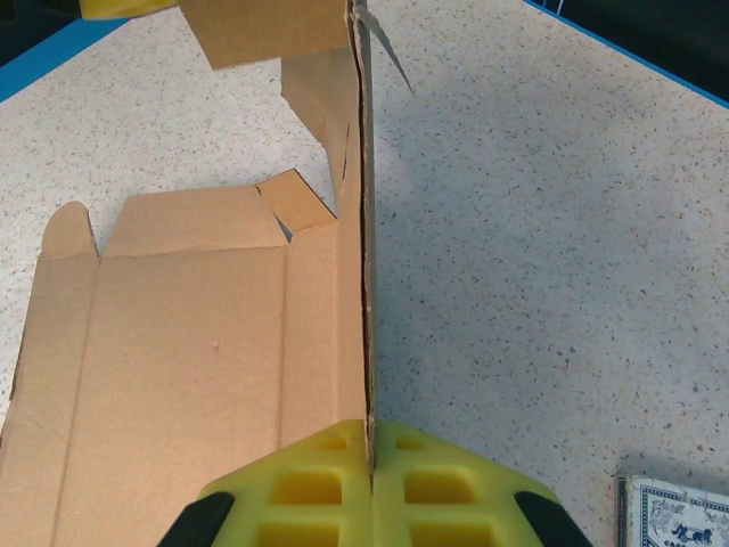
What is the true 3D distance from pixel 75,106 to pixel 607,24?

Approximately 55.7 centimetres

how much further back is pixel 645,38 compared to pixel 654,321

Approximately 9.9 centimetres

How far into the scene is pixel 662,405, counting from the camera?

Approximately 28.8 centimetres

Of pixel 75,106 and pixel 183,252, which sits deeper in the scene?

Pixel 75,106

